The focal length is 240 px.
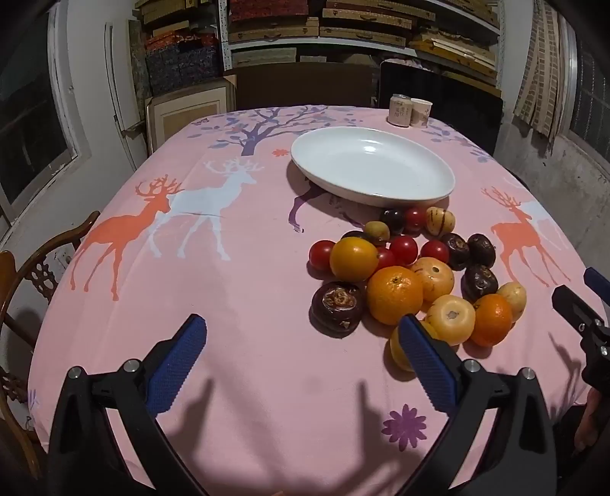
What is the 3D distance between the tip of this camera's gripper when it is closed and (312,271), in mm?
91

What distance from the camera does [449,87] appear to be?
3.215ft

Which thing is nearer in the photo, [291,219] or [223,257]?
[223,257]

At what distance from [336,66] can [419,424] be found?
1.554m

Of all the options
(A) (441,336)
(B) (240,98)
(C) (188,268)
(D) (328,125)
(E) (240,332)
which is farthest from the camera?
(B) (240,98)

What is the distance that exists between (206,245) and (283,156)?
0.230 m

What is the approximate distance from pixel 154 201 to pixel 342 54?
147.1 centimetres

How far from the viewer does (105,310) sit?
6.75 inches

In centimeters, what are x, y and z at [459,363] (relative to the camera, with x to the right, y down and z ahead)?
(5.7, 4.0, 6.3)

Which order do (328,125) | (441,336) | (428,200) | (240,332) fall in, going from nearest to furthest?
1. (441,336)
2. (240,332)
3. (428,200)
4. (328,125)

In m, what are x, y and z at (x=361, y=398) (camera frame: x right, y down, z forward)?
(0.042, 0.103, 0.137)

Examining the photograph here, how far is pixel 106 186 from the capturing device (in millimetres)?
989

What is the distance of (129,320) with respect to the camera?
17.0 centimetres

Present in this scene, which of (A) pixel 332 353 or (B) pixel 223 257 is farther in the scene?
(B) pixel 223 257

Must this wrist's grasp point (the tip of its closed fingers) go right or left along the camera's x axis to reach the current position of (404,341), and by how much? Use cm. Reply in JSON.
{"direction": "right", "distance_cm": 4.8}

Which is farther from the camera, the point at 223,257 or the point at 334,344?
the point at 223,257

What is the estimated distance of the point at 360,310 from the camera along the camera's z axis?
0.561 ft

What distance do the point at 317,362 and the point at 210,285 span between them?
117 millimetres

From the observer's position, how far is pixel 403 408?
0.127 meters

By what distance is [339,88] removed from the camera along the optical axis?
1162mm

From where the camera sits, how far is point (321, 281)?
0.212m

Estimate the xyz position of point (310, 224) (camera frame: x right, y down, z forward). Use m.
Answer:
(0.010, -0.031, 0.266)

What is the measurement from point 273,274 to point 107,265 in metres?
0.206

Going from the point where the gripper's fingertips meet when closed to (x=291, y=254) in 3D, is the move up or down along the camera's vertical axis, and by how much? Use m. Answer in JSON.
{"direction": "up", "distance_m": 0.032}

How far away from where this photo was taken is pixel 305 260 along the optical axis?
9.02 inches

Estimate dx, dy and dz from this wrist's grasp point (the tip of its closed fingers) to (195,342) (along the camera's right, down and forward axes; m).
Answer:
(-0.050, 0.008, -0.034)

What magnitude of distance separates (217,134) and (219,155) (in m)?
0.148
